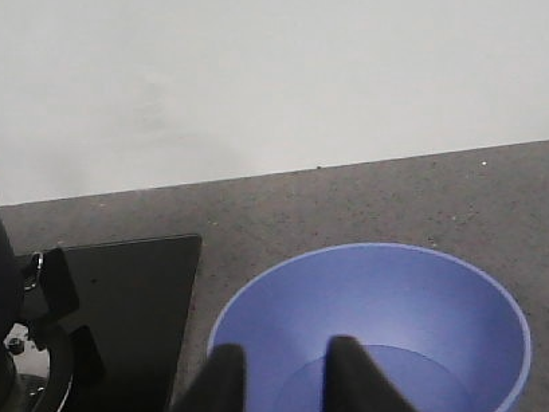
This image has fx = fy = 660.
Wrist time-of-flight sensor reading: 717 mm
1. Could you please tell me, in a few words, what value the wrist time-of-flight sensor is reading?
717 mm
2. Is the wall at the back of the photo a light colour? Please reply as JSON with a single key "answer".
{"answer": "yes"}
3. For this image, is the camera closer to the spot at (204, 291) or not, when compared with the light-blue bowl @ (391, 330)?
Nope.
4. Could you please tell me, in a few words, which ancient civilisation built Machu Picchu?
The Inca civilisation
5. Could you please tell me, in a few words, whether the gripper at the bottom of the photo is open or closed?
It appears open.
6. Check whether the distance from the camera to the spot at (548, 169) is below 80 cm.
Yep.
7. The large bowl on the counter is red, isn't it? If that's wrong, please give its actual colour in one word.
Blue
